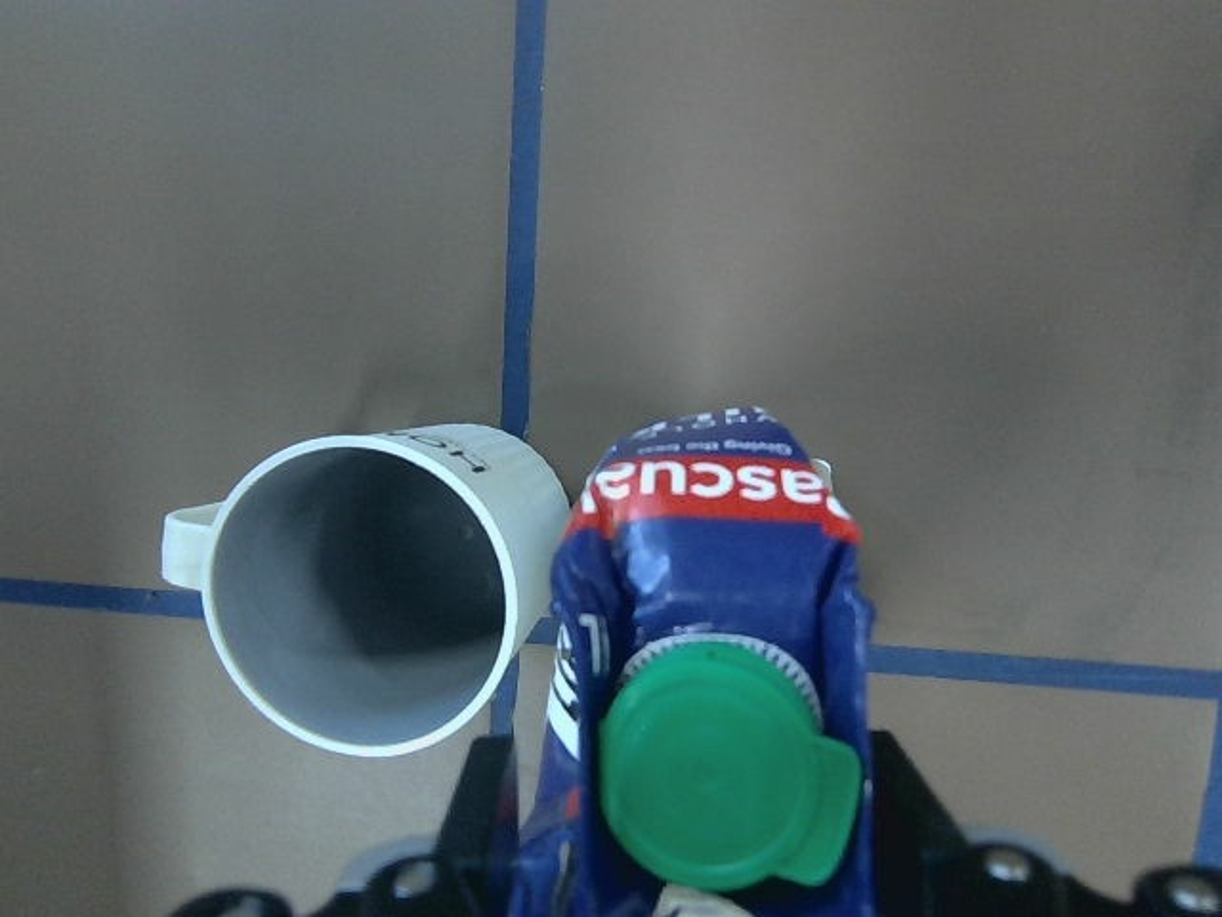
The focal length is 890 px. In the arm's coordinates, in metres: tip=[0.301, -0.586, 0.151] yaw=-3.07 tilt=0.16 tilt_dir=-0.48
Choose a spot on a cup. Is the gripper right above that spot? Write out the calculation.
Cup: pixel (367, 572)
Spot straight below the gripper: (680, 778)
Gap right in the picture ~ -0.117 m
Gap up in the picture ~ 0.016 m
Picture right, in the arm's axes = (cos(yaw), sin(yaw)) = (cos(-3.07), sin(-3.07)) = (-0.997, -0.072)
Picture up, in the arm's axes = (-sin(yaw), cos(yaw)) = (0.072, -0.997)
Move = gap right * picture right + gap up * picture up = -0.117 * (-0.997, -0.072) + 0.016 * (0.072, -0.997) = (0.118, -0.008) m
Goal = tip + move = (0.301, -0.586) + (0.118, -0.008) = (0.419, -0.594) m
Distance to move = sqrt(0.118**2 + (-0.008)**2) = 0.118 m
Lined up (within 0.02 m)? 0.118 >= 0.02, so no
